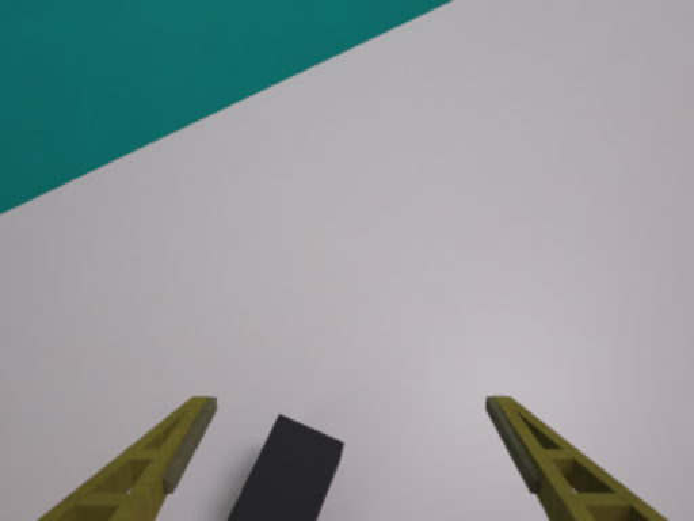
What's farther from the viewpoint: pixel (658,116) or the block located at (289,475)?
Pixel (658,116)

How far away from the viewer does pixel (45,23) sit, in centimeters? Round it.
48 centimeters

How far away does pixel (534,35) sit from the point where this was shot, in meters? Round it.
0.43 meters

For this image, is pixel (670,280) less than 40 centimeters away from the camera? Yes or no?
Yes

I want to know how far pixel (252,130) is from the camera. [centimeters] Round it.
35 centimeters

